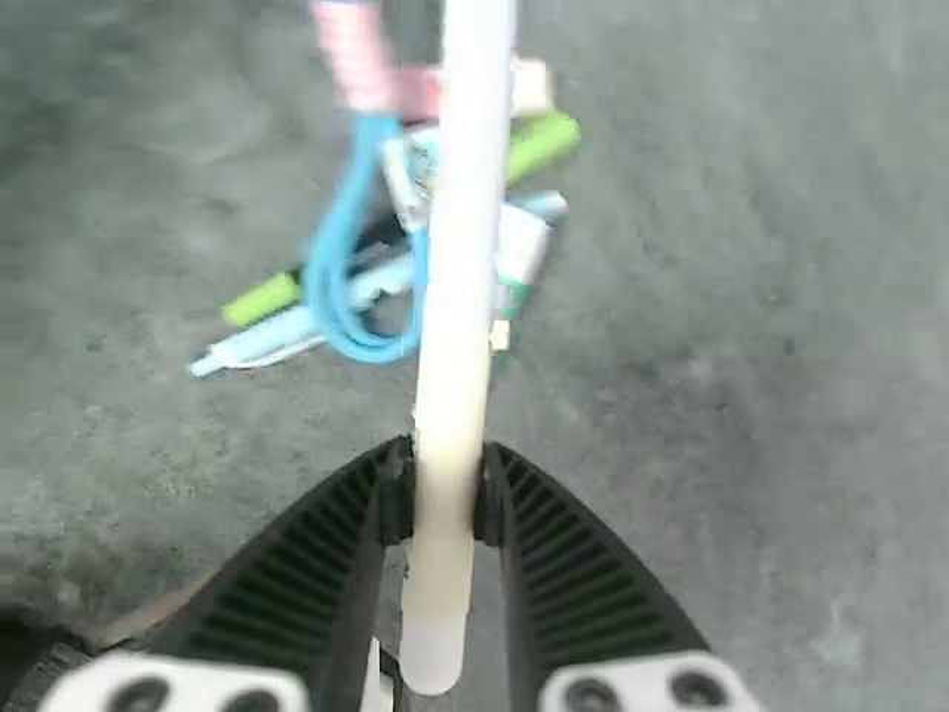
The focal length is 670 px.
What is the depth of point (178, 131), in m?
0.23
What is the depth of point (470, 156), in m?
0.12
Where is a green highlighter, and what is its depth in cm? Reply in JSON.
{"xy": [534, 146], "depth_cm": 23.6}
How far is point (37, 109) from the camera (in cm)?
22.0
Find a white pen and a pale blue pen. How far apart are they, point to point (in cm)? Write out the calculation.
White pen: at (458, 224), depth ≈ 12.7 cm
Pale blue pen: at (252, 346), depth ≈ 22.9 cm
Offset in the image plane ≈ 7.8 cm
Depth offset = 22.9 - 12.7 = 10.2 cm
Distance = √(offset in the image plane² + depth offset²) = √(7.8² + 10.2²) = 12.8 cm
